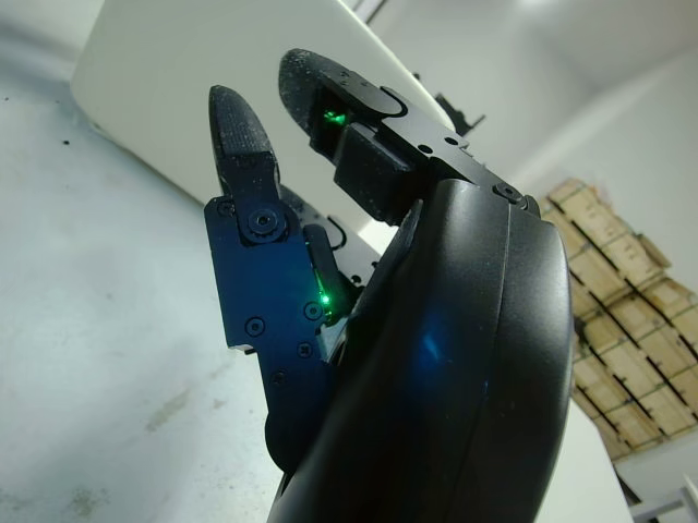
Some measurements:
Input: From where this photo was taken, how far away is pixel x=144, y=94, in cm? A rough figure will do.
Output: 22 cm.
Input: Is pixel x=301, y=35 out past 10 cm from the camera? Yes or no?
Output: Yes.
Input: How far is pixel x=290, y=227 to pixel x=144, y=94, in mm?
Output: 208 mm.
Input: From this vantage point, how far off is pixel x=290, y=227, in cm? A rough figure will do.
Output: 8 cm.
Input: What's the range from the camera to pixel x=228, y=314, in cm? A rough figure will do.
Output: 7 cm.
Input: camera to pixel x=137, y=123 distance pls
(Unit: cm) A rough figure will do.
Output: 23 cm.
